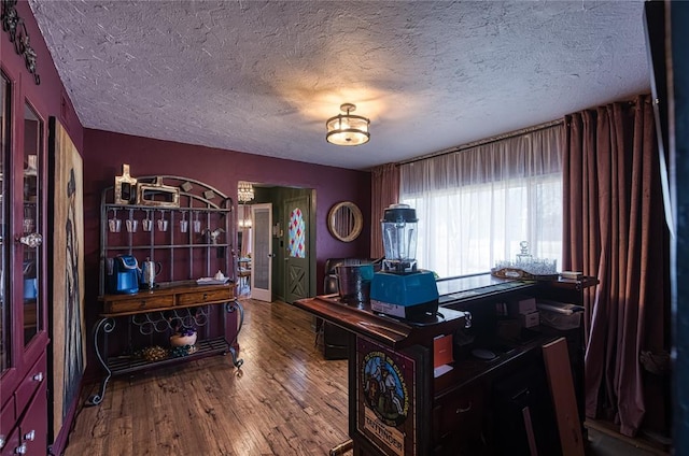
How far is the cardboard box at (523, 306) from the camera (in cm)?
206.6
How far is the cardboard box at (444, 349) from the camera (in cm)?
163.1
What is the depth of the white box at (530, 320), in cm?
204.7
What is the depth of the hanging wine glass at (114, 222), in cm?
296.9
